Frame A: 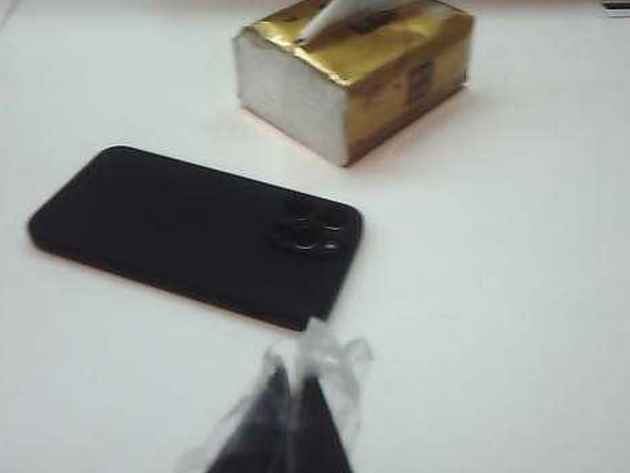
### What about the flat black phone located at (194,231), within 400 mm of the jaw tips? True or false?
True.

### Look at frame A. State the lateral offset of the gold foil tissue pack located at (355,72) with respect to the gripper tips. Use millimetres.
Right by 8 mm.

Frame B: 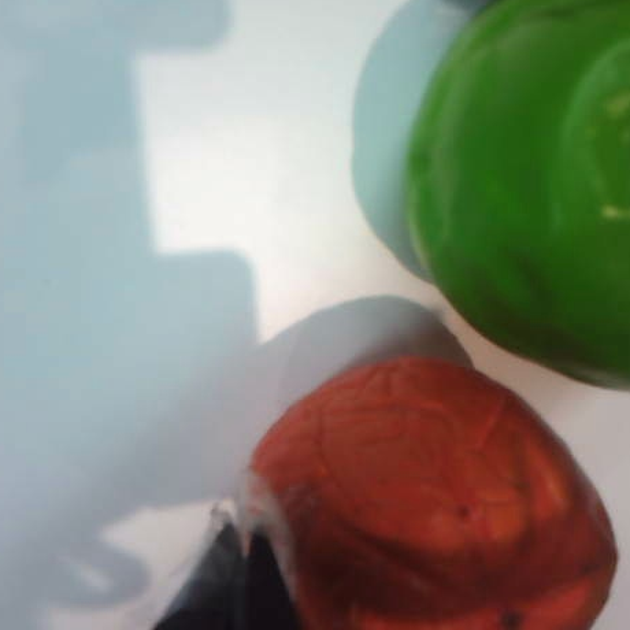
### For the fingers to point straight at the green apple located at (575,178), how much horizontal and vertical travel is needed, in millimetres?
Right by 47 mm / up by 52 mm.

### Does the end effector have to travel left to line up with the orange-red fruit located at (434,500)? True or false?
False.

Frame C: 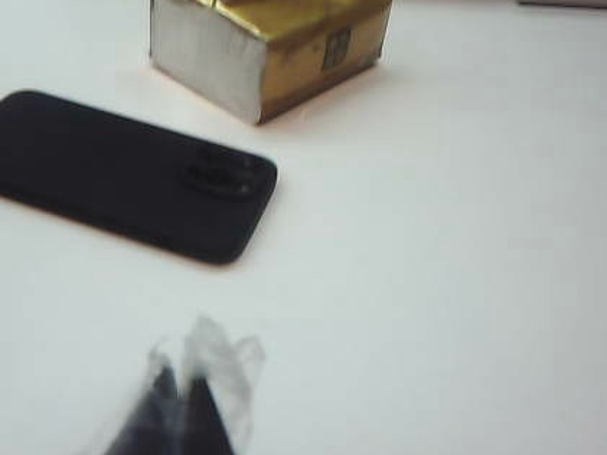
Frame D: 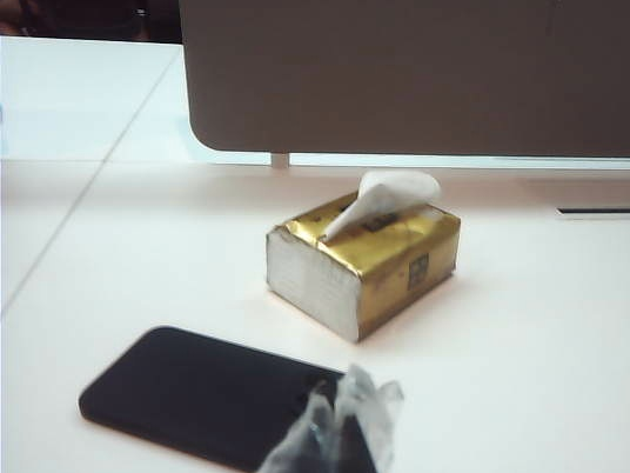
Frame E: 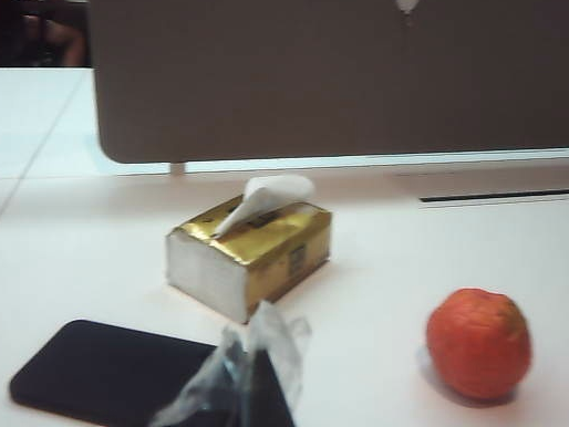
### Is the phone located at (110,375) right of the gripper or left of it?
Left.

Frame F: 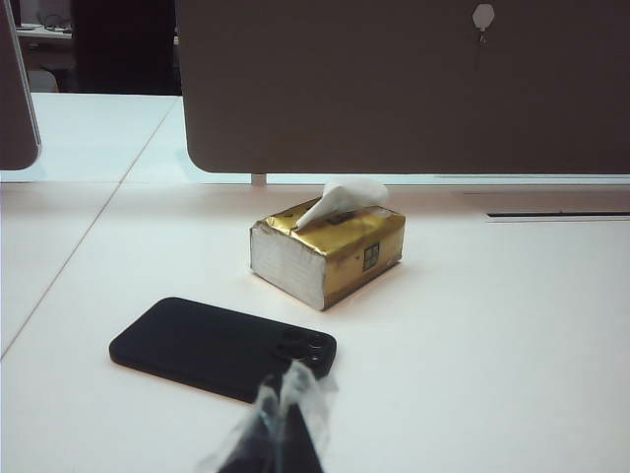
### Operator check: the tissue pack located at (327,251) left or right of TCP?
Right.

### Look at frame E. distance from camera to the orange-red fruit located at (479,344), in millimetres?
Approx. 342 mm.

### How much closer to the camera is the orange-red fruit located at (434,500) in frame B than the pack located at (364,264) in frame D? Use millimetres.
267 mm.

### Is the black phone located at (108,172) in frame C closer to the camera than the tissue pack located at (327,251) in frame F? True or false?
True.

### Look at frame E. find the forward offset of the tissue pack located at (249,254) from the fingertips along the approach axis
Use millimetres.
Approx. 268 mm.

